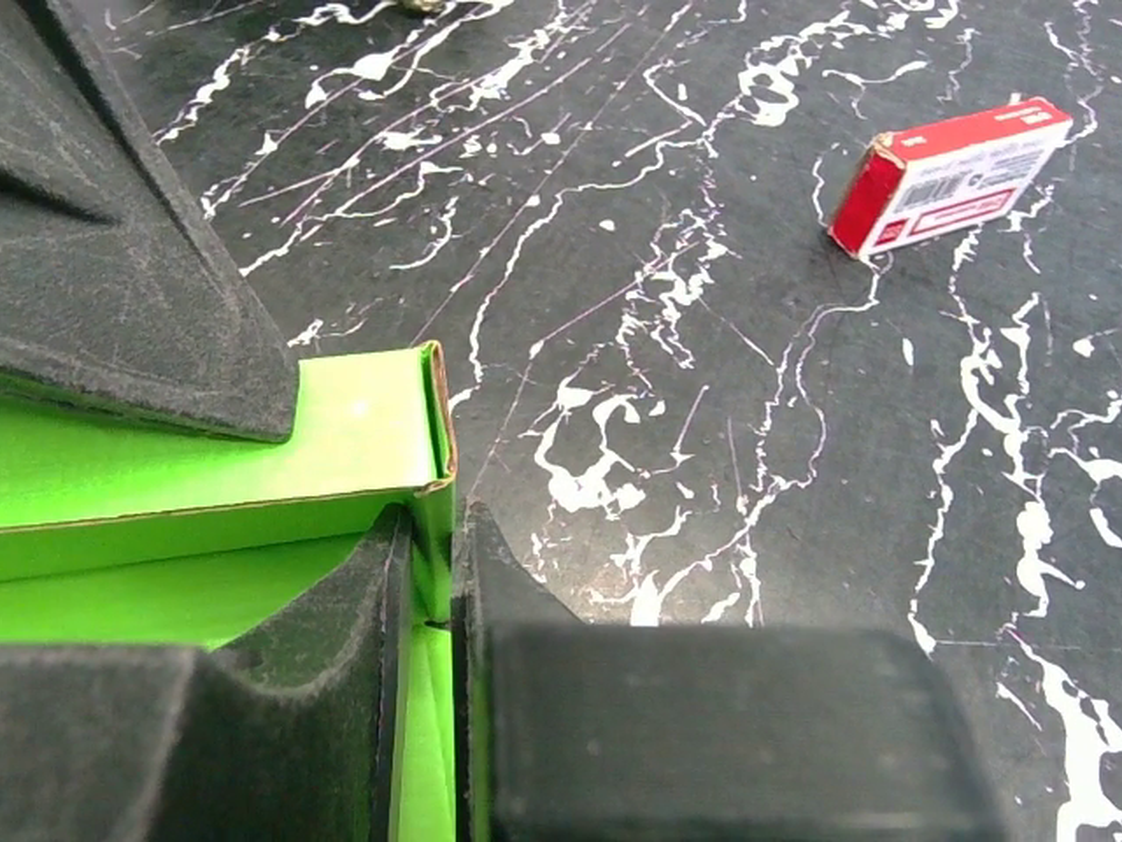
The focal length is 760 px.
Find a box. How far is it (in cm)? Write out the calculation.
Pixel: (945, 174)
Endpoints: (839, 206), (1065, 137)
Size in the image = sqrt((1065 - 839)^2 + (206 - 137)^2) = 236 px
True size: about 7.7 cm
Distance = focal length * true size / size in the image = 760 * 7.7 / 236 = 24.8 cm
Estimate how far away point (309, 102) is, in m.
0.285
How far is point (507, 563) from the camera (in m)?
0.106
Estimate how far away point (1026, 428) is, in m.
0.219
